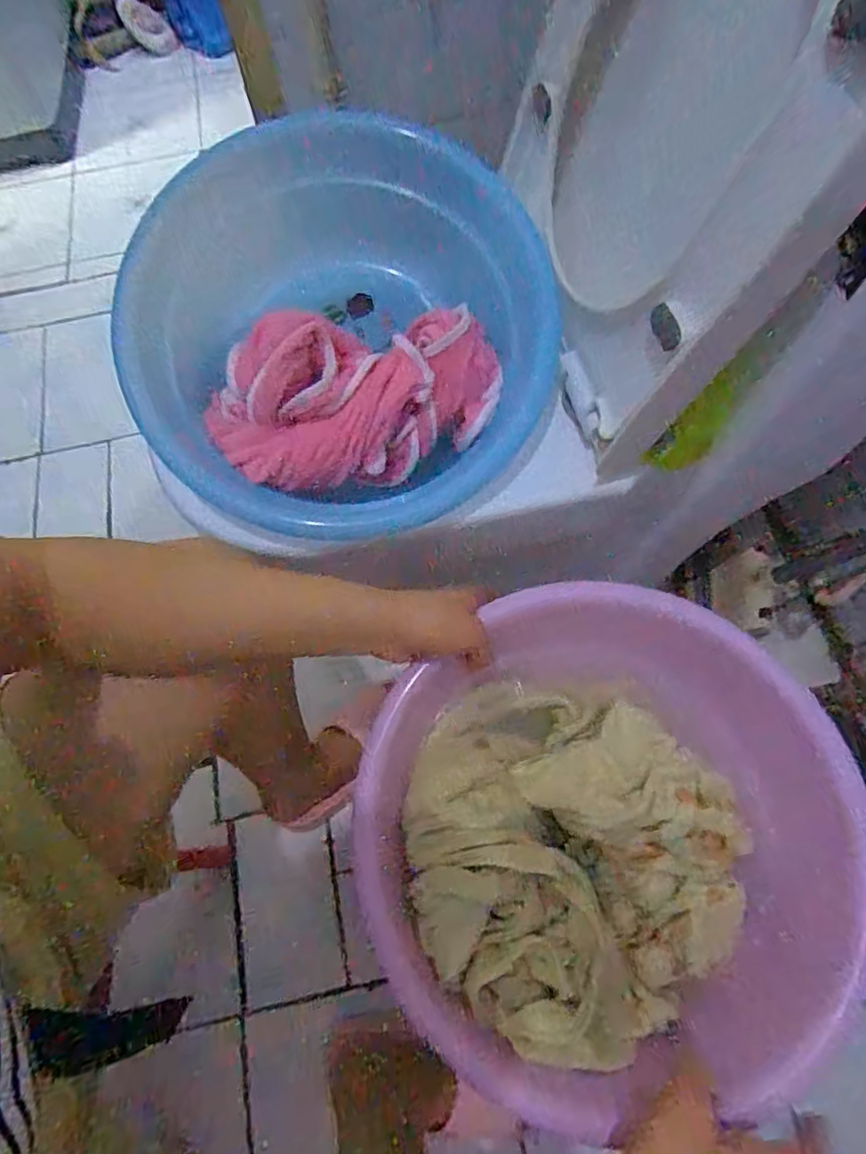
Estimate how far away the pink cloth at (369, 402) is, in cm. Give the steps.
Edges: (208, 404), (499, 400)
Real span ≈ 25.6 cm
Span in the image = √((499 - 208)² + (404 - 400)²) = 291 px
Focal length ≈ 600 px
Distance from the camera = focal length × real span / span in the image = 600 × 25.6 / 291 = 52.8 cm
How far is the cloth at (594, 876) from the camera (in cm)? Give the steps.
Edges: (572, 691), (572, 1072)
Real span ≈ 27.6 cm
Span in the image = 1072 - 691 = 381 px
Distance from the camera = focal length × real span / span in the image = 600 × 27.6 / 381 = 43.5 cm
